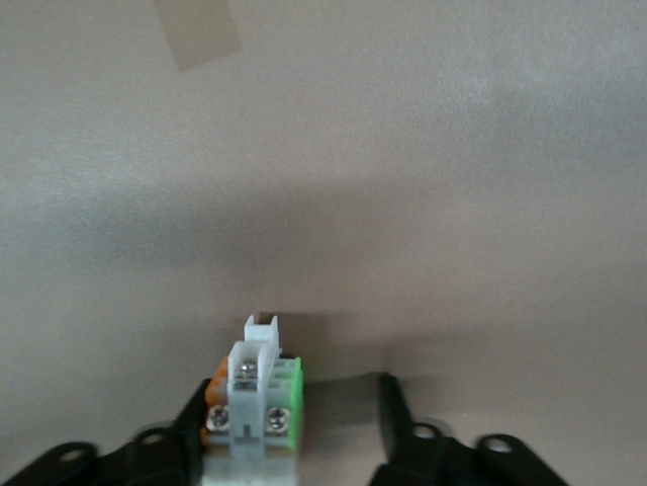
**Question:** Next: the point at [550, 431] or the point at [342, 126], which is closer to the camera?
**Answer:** the point at [342, 126]

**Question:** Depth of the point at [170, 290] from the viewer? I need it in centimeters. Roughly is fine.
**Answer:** around 15 cm

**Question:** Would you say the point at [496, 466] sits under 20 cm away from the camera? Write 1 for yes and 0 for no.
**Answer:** 1

